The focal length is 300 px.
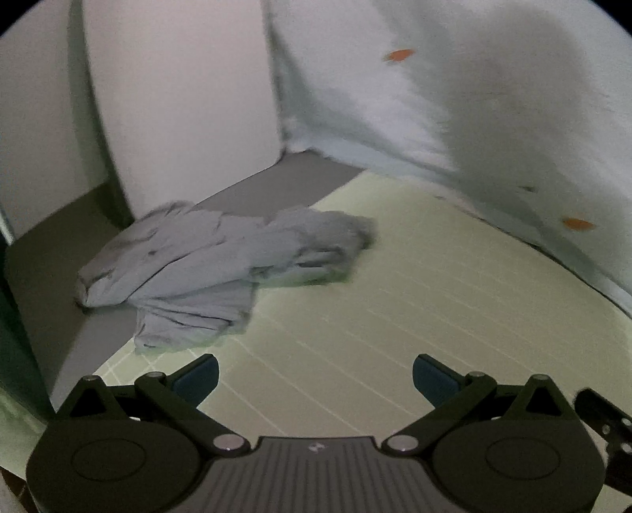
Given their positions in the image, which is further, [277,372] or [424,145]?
[424,145]

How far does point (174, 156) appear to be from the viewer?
1.522ft

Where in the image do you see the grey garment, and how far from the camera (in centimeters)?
(213,272), 35.0 centimeters

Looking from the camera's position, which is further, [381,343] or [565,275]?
[565,275]

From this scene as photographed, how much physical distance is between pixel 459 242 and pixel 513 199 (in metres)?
0.170

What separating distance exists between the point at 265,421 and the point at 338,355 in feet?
0.321

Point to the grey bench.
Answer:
(51, 276)

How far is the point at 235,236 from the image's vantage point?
404 millimetres

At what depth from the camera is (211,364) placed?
117mm

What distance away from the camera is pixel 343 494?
0.044m

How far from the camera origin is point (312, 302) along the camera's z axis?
335 mm

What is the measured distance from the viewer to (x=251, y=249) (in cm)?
38.0

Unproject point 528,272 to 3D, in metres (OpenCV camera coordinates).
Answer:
(0.340, -0.016, 0.387)

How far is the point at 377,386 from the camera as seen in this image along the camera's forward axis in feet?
0.872

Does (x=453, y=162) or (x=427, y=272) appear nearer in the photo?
(x=427, y=272)

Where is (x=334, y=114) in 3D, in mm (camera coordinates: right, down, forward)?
(37, -366, 566)

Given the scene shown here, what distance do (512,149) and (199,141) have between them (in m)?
0.575

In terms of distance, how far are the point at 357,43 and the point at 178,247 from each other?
0.502 metres

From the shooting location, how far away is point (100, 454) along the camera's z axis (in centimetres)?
4.3
